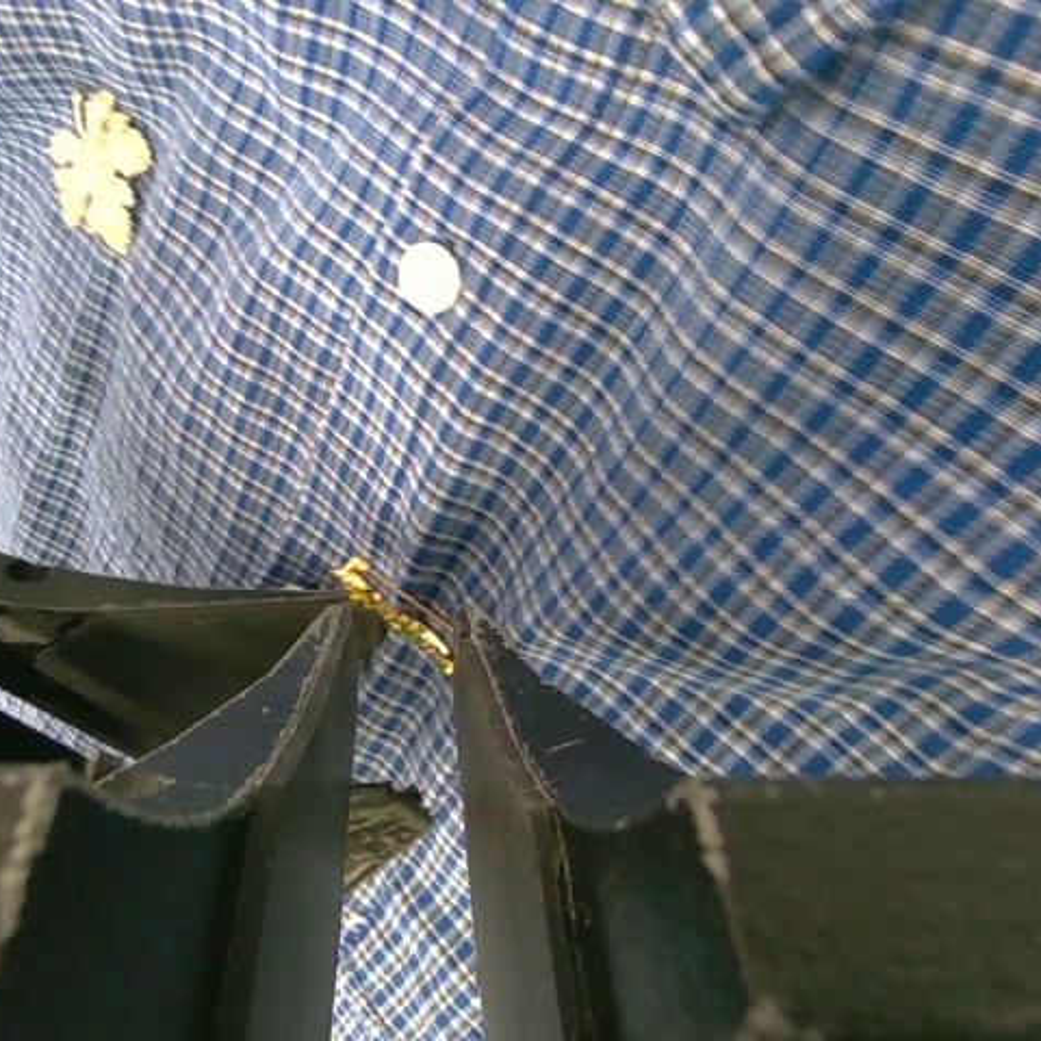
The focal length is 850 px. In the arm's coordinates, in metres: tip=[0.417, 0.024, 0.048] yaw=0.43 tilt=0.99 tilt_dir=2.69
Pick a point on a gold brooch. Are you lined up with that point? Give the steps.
Gold brooch: pixel (105, 150)
Spot straight below the gripper: (491, 596)
Gap right in the image ≈ -0.130 m
Gap up in the image ≈ 0.105 m
Image right, in the arm's axes = (cos(yaw), sin(yaw)) = (cos(0.43), sin(0.43)) = (0.909, 0.417)
Image up, in the arm's axes = (-sin(yaw), cos(yaw)) = (-0.417, 0.909)
Move = gap right × image right + gap up × image up = -0.130 × (0.909, 0.417) + 0.105 × (-0.417, 0.909) = (-0.162, 0.041) m
Target = tip + move = (0.417, 0.024) + (-0.162, 0.041) = (0.255, 0.065) m
Length of the move = √((-0.162)² + 0.041²) = 0.167 m
Lined up (within 0.02 m)? 0.167 ≥ 0.02, so no
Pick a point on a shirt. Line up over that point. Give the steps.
Shirt: pixel (736, 432)
Spot straight below the gripper: (491, 596)
Gap right in the image ≈ 0.049 m
Gap up in the image ≈ 0.035 m
Image right, in the arm's axes = (cos(yaw), sin(yaw)) = (cos(0.43), sin(0.43)) = (0.909, 0.417)
Image up, in the arm's axes = (-sin(yaw), cos(yaw)) = (-0.417, 0.909)
Move = gap right × image right + gap up × image up = 0.049 × (0.909, 0.417) + 0.035 × (-0.417, 0.909) = (0.030, 0.052) m
Target = tip + move = (0.417, 0.024) + (0.030, 0.052) = (0.447, 0.076) m
Length of the move = √(0.030² + 0.052²) = 0.060 m
Lined up before the move (within 0.02 m)? 0.060 ≥ 0.02, so no
